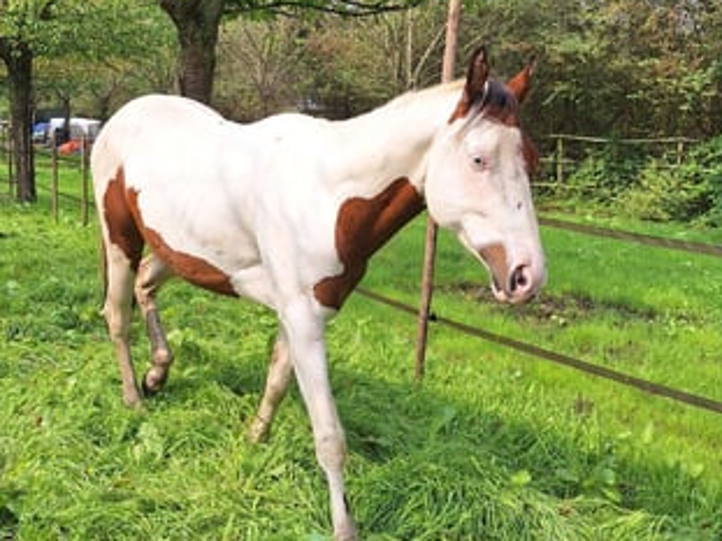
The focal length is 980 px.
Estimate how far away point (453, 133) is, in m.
2.750
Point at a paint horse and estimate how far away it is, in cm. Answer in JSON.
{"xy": [305, 221], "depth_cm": 305.8}
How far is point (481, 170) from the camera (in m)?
2.707
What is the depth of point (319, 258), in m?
3.047
